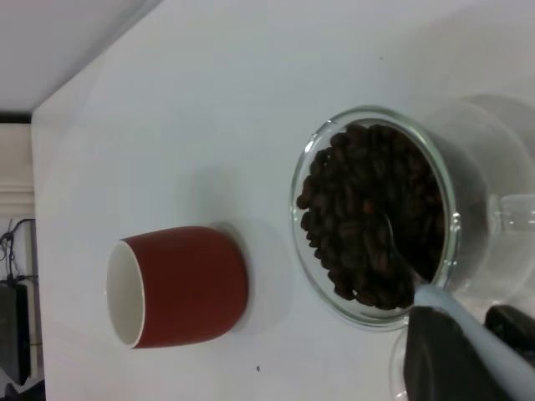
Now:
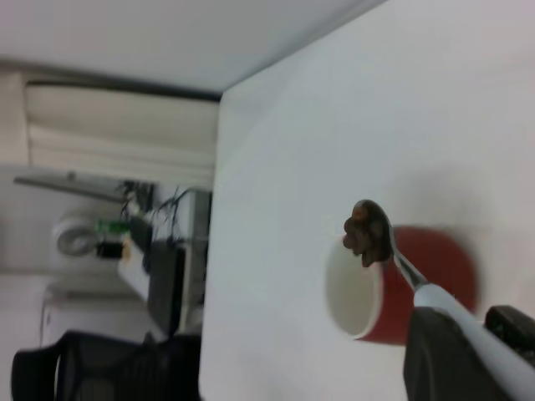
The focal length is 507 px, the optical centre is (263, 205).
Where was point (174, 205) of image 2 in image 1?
[9, 241]
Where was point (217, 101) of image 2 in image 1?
[28, 122]
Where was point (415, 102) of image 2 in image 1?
[186, 107]
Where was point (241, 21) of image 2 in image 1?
[18, 37]
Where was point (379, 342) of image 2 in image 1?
[158, 346]
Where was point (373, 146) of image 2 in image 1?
[160, 154]
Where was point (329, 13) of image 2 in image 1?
[107, 26]
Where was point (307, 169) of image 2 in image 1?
[112, 184]
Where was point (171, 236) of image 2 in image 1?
[11, 274]
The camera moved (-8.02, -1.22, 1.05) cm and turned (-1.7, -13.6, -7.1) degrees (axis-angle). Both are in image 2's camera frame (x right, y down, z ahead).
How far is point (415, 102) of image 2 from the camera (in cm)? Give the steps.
Match in image 1: (186, 107)
Lens distortion: small
Corrected for the turn = (186, 107) rotated by (1.7, 13.6, 7.1) degrees = (320, 90)
Parallax in x = 320 - 415 = -95 px
Pixels from centre = 320 - 263 = 57 px
Depth = (focal length * move right - pixels from centre * move ahead) / parallax = (507 * (-8.02) - 57 * 1.05) / (-95) = (-4066.14 - 59.85) / (-95) = -4125.99 / (-95) = 43.4 cm
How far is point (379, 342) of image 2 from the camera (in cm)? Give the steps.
Match in image 1: (158, 346)
Lens distortion: small
Corrected for the turn = (158, 346) rotated by (1.7, 13.6, 7.1) degrees = (265, 320)
Parallax in x = 265 - 379 = -114 px
Pixels from centre = 265 - 263 = 2 px
Depth = (focal length * move right - pixels from centre * move ahead) / parallax = (507 * (-8.02) - 2 * 1.05) / (-114) = (-4066.14 - 2.1) / (-114) = -4068.24 / (-114) = 35.7 cm
